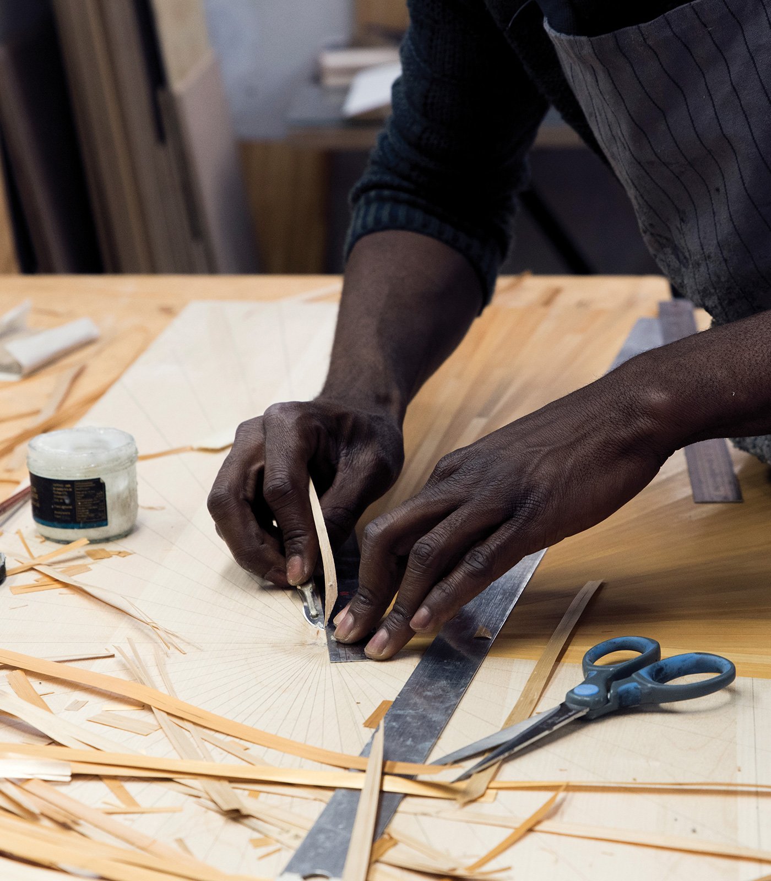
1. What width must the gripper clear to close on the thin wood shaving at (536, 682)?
0.011 metres
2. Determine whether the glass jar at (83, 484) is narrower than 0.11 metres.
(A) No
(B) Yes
B
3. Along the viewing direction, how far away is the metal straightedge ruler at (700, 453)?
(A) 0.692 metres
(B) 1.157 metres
B
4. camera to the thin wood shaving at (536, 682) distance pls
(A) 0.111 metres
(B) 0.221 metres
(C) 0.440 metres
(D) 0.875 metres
D
